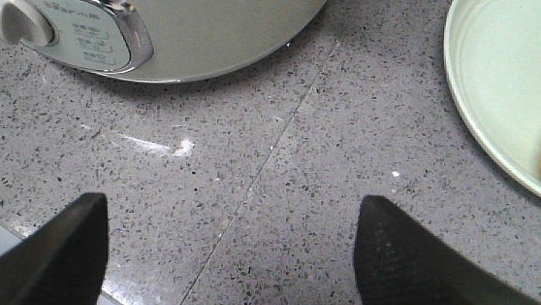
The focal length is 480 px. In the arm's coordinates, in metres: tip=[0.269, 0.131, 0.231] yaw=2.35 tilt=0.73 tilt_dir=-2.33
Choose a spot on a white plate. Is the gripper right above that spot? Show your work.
White plate: at (495, 24)
Going straight down, the gripper lands at: (238, 265)
Offset right in the image ≈ 0.177 m
Offset up in the image ≈ 0.165 m
Image right, in the arm's axes = (cos(yaw), sin(yaw)) = (cos(2.35), sin(2.35)) = (-0.703, 0.711)
Image up, in the arm's axes = (-sin(yaw), cos(yaw)) = (-0.711, -0.703)
Move = offset right * image right + offset up * image up = 0.177 * (-0.703, 0.711) + 0.165 * (-0.711, -0.703) = (-0.242, 0.010) m
New position = tip + move = (0.269, 0.131) + (-0.242, 0.010) = (0.027, 0.141) m
Length of the move = sqrt((-0.242)^2 + 0.010^2) = 0.242 m
Lined up (within 0.02 m)? 0.242 >= 0.02, so no
